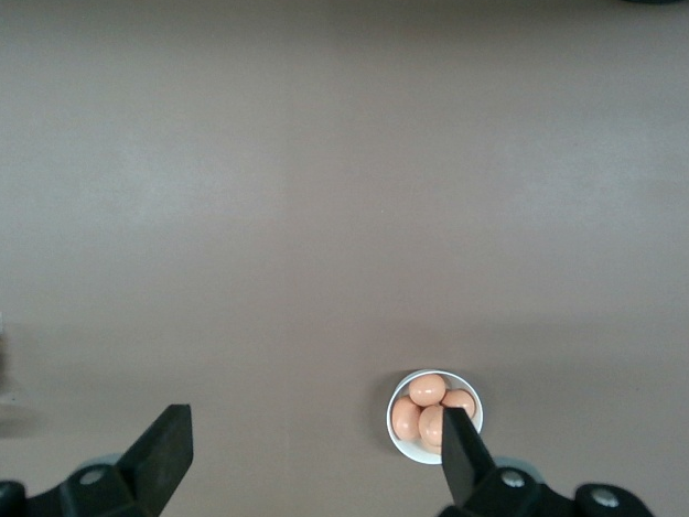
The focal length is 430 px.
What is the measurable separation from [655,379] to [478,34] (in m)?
0.51

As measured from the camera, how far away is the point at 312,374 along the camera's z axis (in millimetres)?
564

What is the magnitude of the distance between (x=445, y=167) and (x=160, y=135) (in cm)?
36.8

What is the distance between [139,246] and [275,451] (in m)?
0.33

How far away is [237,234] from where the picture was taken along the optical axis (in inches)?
21.79

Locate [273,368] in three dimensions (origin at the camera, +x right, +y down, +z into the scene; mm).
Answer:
(-93, 146, 564)

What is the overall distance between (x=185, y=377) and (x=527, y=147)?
538mm

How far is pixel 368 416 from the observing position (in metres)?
0.57

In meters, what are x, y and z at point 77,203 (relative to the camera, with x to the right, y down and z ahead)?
(-0.347, -0.072, 0.553)

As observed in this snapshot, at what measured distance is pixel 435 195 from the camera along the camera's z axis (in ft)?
1.80

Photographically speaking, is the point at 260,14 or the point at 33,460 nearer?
the point at 260,14

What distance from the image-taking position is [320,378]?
56.4cm

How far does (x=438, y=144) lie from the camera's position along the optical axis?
0.54 m

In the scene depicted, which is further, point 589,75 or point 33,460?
point 33,460

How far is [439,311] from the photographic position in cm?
55.6

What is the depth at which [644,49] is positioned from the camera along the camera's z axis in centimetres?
53.4

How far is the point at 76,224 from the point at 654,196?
752mm

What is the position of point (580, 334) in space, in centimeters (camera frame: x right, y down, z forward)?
(31.2, 10.1, 55.6)

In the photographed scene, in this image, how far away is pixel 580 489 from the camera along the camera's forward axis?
10.0 cm

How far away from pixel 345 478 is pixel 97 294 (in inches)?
16.20

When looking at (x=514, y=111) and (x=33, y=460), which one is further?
(x=33, y=460)
